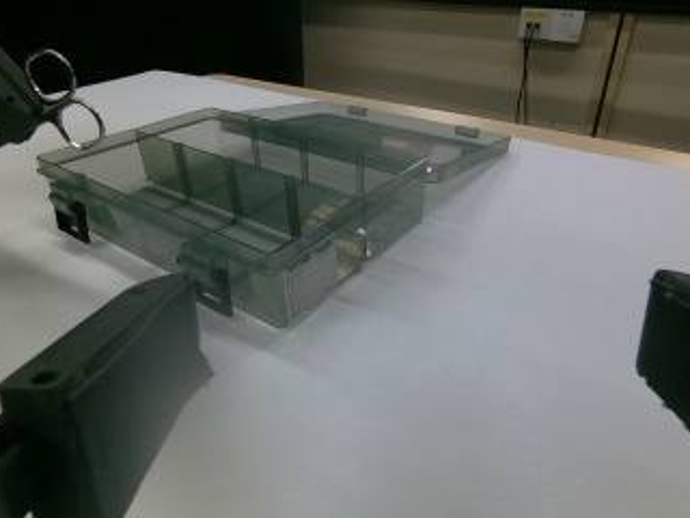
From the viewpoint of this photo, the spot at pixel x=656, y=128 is 1.28 m away.
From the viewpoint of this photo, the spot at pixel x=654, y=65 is 1.20 m away.
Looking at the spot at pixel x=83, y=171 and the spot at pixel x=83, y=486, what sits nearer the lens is the spot at pixel x=83, y=486.
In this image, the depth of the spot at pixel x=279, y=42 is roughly 1.33 m.
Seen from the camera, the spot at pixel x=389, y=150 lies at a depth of 0.28 m.
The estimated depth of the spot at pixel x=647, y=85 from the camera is 1.23 m.
